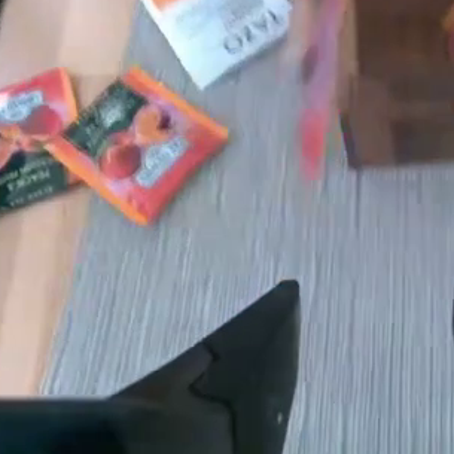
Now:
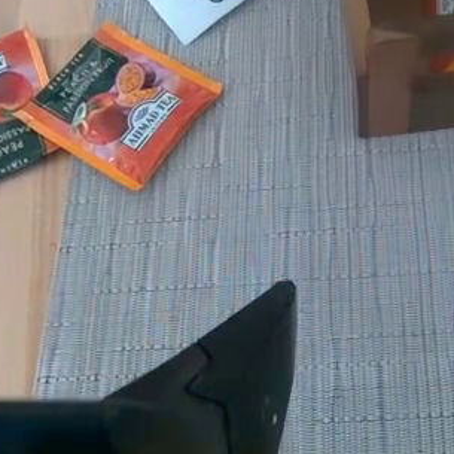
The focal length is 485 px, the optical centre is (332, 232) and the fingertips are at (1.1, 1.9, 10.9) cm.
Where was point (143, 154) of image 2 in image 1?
[152, 191]
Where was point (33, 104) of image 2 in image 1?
[61, 138]
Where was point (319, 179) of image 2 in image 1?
[311, 220]
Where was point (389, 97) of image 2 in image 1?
[371, 133]
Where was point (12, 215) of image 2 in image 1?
[36, 238]
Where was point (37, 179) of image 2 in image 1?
[60, 207]
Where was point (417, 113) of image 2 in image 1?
[401, 149]
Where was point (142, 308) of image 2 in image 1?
[138, 336]
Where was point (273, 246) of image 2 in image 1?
[263, 281]
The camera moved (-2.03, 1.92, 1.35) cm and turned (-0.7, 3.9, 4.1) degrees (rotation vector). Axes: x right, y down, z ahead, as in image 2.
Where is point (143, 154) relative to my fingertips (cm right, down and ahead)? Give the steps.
In image 1: (152, 191)
Lens distortion: small
Corrected for the turn = (152, 191) rotated by (0.7, -3.9, -4.1) degrees = (110, 198)
Parallax in y = 198 - 154 = 44 px
Pixels from centre = 198 - 232 = -34 px
Depth = (focal length * move down - pixels from centre * move ahead) / parallax = (485 * 1.92 - (-34) * 1.35) / 44 = (931.2 - (-45.9)) / 44 = 977.1 / 44 = 22.2 cm
Right of the camera = (x - centre x) * depth / focal length = (143 - 332) * 22.2 / 485 = -8.7 cm
Down from the camera = (y - centre y) * depth / focal length = (154 - 232) * 22.2 / 485 = -3.6 cm
From the fingertips = (right, down, depth) - fingertips = (-8.7, -3.6, 22.2) - (1.1, 1.9, 10.9) = (-9.8, -5.5, 11.3) cm
Between the fingers? no
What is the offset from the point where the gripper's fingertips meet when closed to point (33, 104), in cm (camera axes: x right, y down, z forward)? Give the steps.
In image 1: (61, 138)
Lens distortion: small
Corrected for the turn = (61, 138) rotated by (0.7, -3.9, -4.1) degrees = (9, 149)
Parallax in y = 149 - 104 = 45 px
Pixels from centre = 149 - 232 = -83 px
Depth = (focal length * move down - pixels from centre * move ahead) / parallax = (485 * 1.92 - (-83) * 1.35) / 45 = (931.2 - (-112.05)) / 45 = 1043.25 / 45 = 23.2 cm
Right of the camera: about -14.5 cm
Down from the camera: about -6.2 cm
From the fingertips = (right, down, depth) - fingertips = (-14.5, -6.2, 23.2) - (1.1, 1.9, 10.9) = (-15.6, -8.1, 12.3) cm
Between the fingers? no
